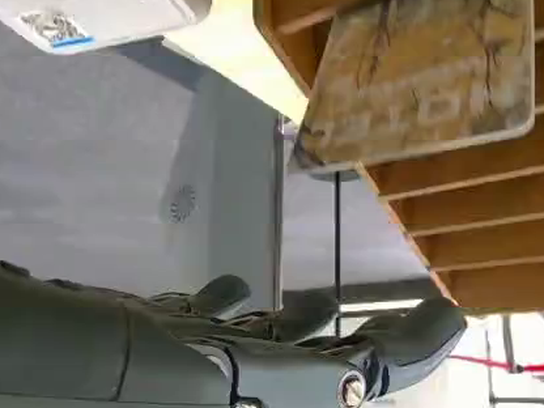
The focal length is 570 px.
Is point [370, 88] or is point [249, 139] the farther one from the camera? point [249, 139]
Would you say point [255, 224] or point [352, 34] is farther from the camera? point [255, 224]
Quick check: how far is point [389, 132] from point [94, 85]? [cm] 191
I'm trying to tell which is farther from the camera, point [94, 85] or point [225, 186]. point [94, 85]
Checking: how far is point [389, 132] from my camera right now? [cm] 11
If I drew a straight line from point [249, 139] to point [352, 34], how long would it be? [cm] 131
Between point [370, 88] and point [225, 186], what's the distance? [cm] 124
